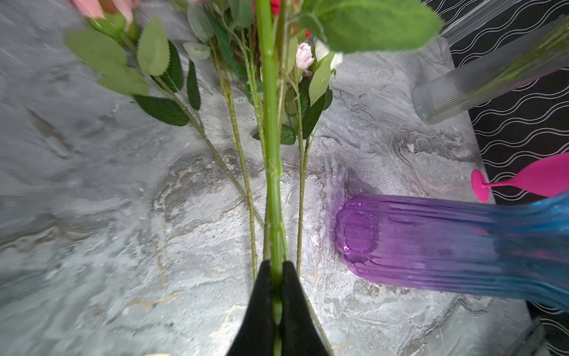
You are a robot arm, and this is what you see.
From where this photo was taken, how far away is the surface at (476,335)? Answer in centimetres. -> 36.6cm
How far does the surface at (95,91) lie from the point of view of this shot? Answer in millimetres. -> 197mm
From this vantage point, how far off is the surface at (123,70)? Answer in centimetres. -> 18.8cm
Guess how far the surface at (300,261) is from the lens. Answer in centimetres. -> 25.2cm
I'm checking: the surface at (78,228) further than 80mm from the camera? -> yes
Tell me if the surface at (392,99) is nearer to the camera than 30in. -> yes
